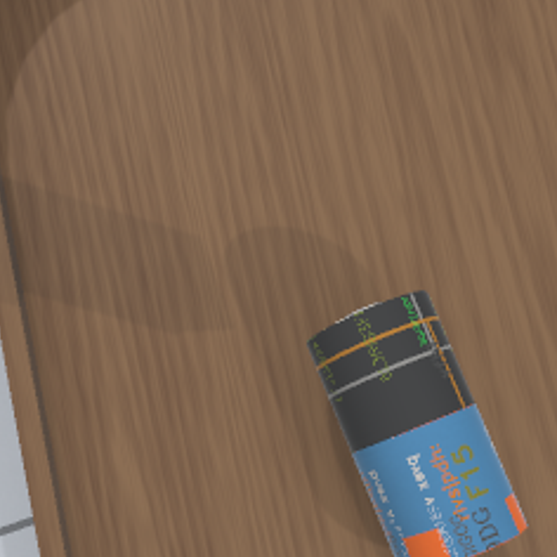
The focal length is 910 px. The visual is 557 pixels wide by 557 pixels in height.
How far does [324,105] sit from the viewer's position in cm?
20.9

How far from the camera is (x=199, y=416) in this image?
0.19 metres

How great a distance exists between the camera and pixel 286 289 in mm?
198

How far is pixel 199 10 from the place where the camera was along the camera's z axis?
8.33 inches

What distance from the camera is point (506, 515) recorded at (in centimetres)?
16.6

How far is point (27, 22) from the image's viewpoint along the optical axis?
0.681 feet

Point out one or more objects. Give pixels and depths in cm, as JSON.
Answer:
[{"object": "battery", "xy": [416, 433], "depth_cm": 16.6}]

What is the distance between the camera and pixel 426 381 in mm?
169
